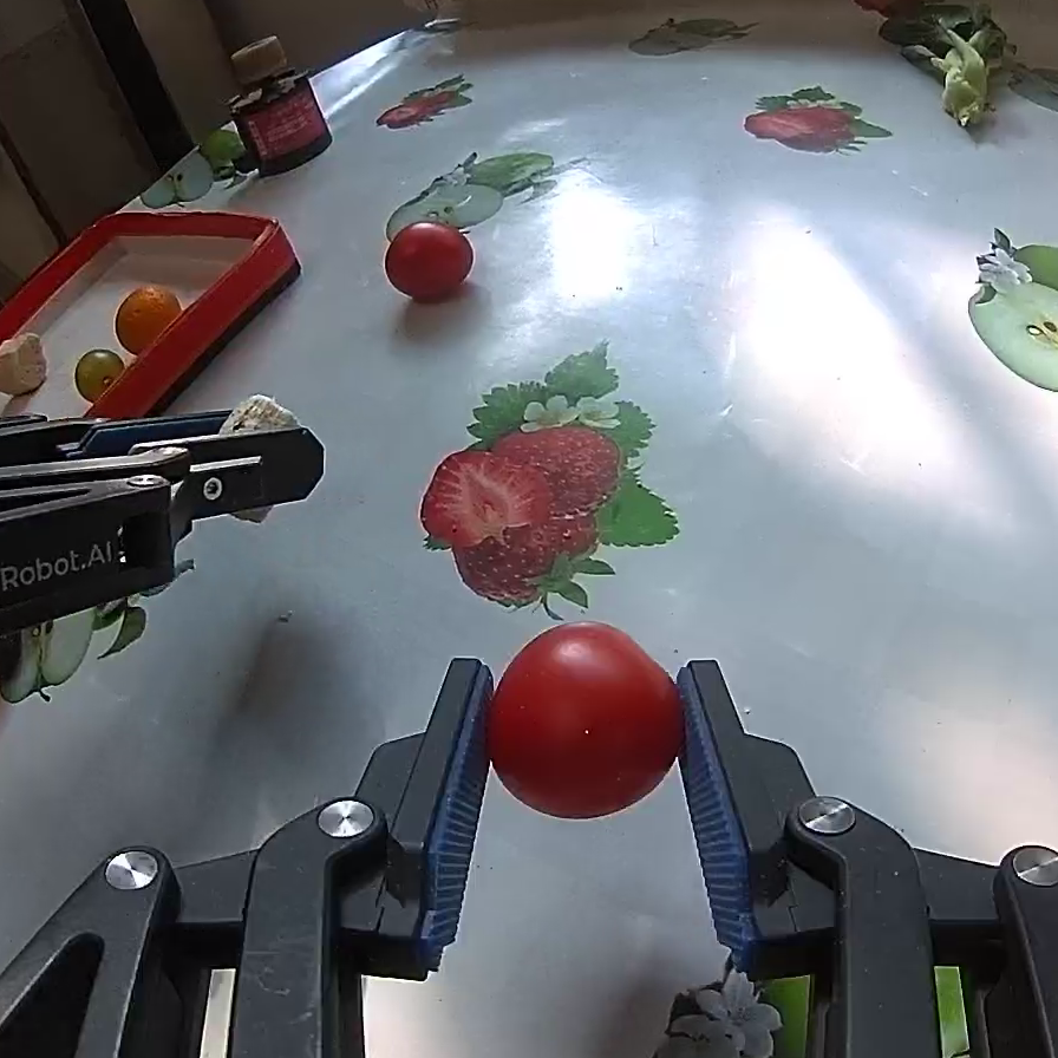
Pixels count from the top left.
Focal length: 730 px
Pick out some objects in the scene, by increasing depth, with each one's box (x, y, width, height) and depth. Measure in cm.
green tomato: [73, 348, 52, 55], 27.4 cm
orange fruit: [115, 285, 67, 70], 28.5 cm
green vegetable: [933, 28, 58, 101], 30.1 cm
dark glass bottle: [230, 37, 102, 139], 40.0 cm

